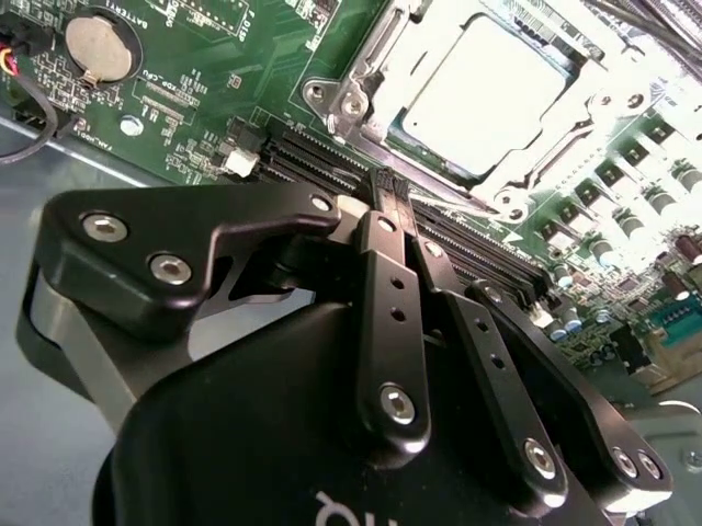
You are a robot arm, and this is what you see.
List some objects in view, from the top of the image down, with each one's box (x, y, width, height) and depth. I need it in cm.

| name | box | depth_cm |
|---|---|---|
| cylindrical capacitor | [677, 169, 25, 24] | 16.2 |
| cylindrical capacitor | [648, 192, 29, 27] | 16.7 |
| cylindrical capacitor | [619, 216, 27, 26] | 17.5 |
| cylindrical capacitor | [675, 236, 27, 29] | 18.4 |
| cylindrical capacitor | [589, 240, 29, 28] | 18.2 |
| cylindrical capacitor | [553, 264, 21, 24] | 19.3 |
| cylindrical capacitor | [661, 271, 29, 30] | 19.6 |
| cylindrical capacitor | [561, 308, 21, 25] | 21.3 |
| cylindrical capacitor | [596, 309, 15, 15] | 21.7 |
| cylindrical capacitor | [545, 320, 22, 22] | 21.6 |
| cylindrical capacitor | [600, 343, 16, 18] | 23.2 |
| cylindrical capacitor | [589, 351, 14, 16] | 23.8 |

